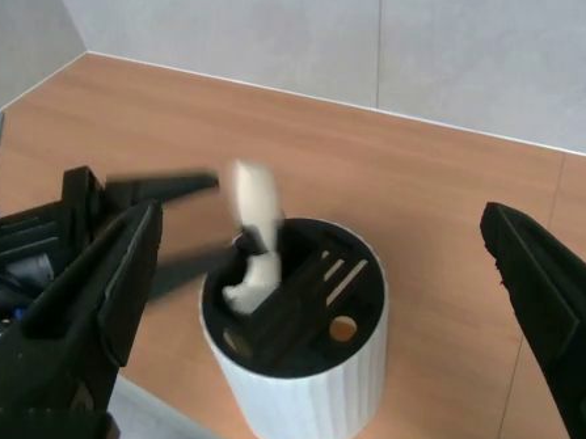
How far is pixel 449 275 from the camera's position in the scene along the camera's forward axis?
1.855 ft

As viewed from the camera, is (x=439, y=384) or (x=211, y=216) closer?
(x=439, y=384)

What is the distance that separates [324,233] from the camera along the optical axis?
37.4cm

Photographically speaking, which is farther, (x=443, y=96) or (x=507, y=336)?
(x=443, y=96)

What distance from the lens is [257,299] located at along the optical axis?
0.34 m

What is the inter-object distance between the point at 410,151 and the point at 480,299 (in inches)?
11.65

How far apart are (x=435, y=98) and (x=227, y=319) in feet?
1.76

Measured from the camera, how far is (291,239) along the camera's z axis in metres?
0.38

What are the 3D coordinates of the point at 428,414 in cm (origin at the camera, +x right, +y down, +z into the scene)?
(14.4, 20.9, 45.4)

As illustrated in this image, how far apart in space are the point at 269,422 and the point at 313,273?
0.431ft

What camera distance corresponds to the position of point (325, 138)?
796 millimetres

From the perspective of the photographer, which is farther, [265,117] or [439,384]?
[265,117]

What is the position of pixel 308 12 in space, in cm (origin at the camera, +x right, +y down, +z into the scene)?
(2.5, -33.8, 70.0)

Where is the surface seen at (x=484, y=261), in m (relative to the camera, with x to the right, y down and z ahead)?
(0.256, 0.056, 0.574)

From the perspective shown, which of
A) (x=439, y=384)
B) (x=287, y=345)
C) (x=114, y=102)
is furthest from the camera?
(x=114, y=102)

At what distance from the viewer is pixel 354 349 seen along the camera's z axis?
309 mm

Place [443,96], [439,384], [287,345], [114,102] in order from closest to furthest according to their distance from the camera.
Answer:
[287,345]
[439,384]
[443,96]
[114,102]

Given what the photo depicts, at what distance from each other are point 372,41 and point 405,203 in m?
0.26

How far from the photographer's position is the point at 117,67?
3.365 ft

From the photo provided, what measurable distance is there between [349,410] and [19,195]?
743mm

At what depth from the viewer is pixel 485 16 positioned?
0.57 metres

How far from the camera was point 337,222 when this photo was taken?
2.157ft

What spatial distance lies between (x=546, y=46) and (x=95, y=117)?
0.85 m
